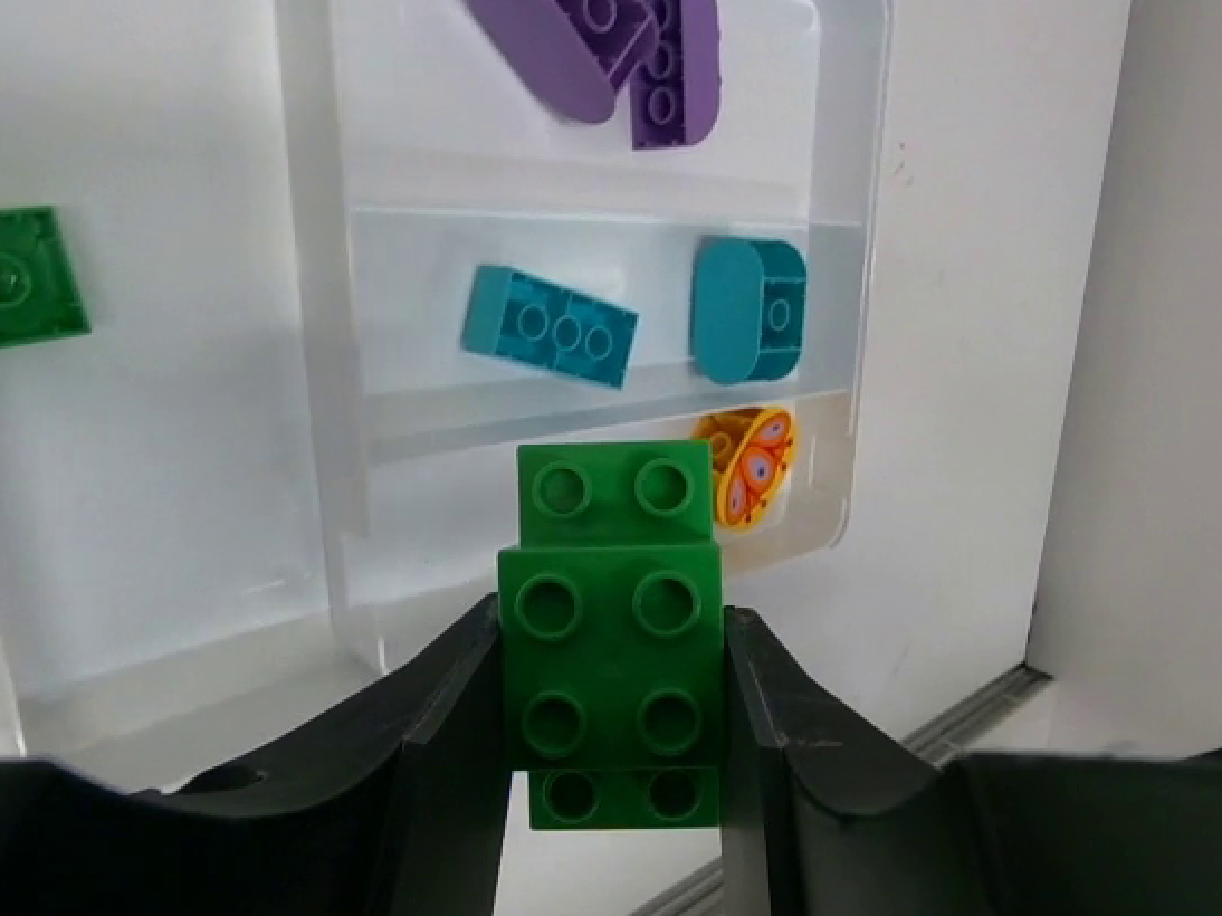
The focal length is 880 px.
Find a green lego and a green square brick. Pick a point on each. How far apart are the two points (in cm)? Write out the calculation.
Green lego: pixel (3, 280), depth ≈ 21.0 cm
Green square brick: pixel (613, 628), depth ≈ 12.6 cm
Difference across the image ≈ 16.8 cm
Depth difference = 21.0 - 12.6 = 8.4 cm
Distance = √(difference across the image² + depth difference²) = √(16.8² + 8.4²) = 18.8 cm
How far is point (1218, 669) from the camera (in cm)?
74.7
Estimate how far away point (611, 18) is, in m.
0.284
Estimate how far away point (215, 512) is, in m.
0.278
